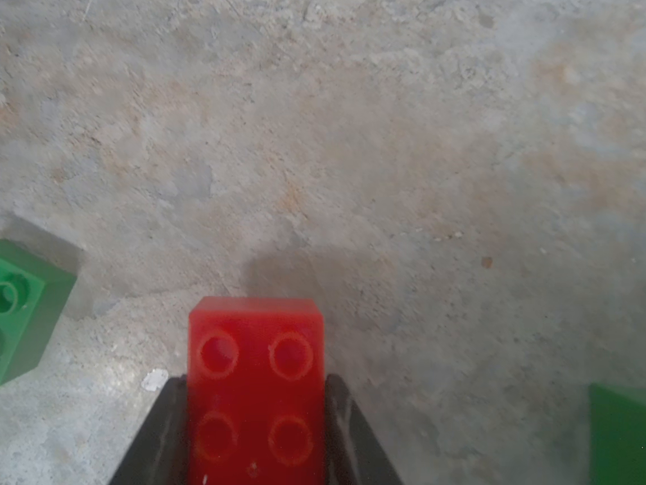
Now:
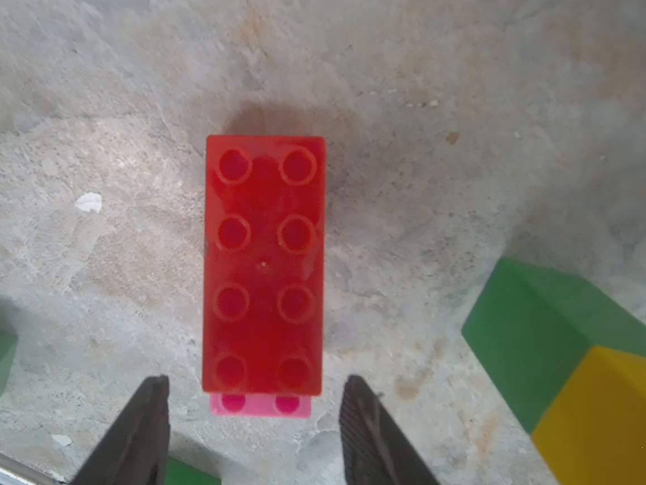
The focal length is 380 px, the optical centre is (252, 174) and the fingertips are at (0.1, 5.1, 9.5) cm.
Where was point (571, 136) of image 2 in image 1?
[593, 244]
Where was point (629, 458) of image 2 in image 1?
out of view
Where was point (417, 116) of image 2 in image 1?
[448, 248]
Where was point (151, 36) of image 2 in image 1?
[212, 216]
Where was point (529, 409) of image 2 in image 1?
out of view
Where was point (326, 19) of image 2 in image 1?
[350, 183]
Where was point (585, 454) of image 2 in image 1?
out of view
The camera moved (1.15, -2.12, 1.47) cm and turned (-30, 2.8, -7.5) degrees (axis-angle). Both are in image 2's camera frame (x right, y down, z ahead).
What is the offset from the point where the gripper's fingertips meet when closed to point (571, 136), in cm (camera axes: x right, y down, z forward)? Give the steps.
Match in image 1: (593, 244)
Lens distortion: small, but non-square pixels can throw off triangulation
Depth by eye ≈ 11.6 cm
Right of the camera = (x - centre x) × depth / focal length = (571 - 252) × 11.6 / 380 = 9.7 cm
Down from the camera = (y - centre y) × depth / focal length = (136 - 174) × 11.6 / 380 = -1.2 cm
From the fingertips = (right, down, depth) - fingertips = (9.7, -1.2, 11.6) - (0.1, 5.1, 9.5) = (9.6, -6.3, 2.1) cm
Would the fingertips close on that exact spot? no
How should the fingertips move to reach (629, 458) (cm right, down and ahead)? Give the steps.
Match in image 1: out of view, so can't triangulate
Depth by eye ≈ 8.2 cm
Right of the camera ≈ 8.2 cm
Down from the camera ≈ 5.7 cm
From the fingertips = (right, down, depth) - fingertips = (8.2, 5.7, 8.2) - (0.1, 5.1, 9.5) = (8.1, 0.6, -1.3) cm
Would the fingertips close on that exact spot? no
